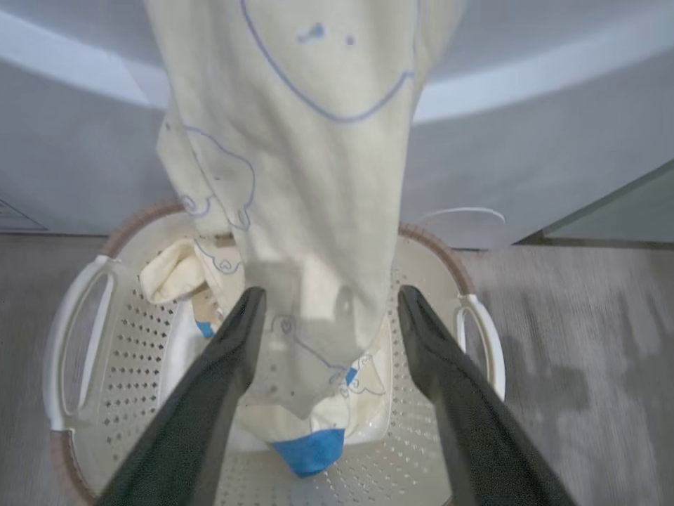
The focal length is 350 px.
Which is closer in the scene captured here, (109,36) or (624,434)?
(109,36)

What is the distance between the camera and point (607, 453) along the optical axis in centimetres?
41.4

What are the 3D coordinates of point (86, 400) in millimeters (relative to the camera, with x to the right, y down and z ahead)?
(-174, 103, 233)

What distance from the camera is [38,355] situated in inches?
13.72

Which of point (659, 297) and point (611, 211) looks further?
point (659, 297)

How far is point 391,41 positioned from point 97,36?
5.79 inches

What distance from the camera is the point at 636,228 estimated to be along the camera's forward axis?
1.231 ft

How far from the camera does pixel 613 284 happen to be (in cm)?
50.2

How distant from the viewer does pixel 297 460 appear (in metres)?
0.294

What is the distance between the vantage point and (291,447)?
0.952ft

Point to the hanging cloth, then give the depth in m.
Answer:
[307, 176], 0.141 m

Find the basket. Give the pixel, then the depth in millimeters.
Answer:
[97,393], 244 millimeters

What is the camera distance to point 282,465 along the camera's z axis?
0.315 m

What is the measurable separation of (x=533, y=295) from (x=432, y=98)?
0.375 meters

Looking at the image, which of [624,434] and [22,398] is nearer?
[22,398]

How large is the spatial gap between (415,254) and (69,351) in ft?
0.899

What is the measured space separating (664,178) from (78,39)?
15.98 inches

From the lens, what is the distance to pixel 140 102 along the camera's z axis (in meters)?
0.182

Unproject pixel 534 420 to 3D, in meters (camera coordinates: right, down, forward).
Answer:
(0.237, 0.202, 0.410)
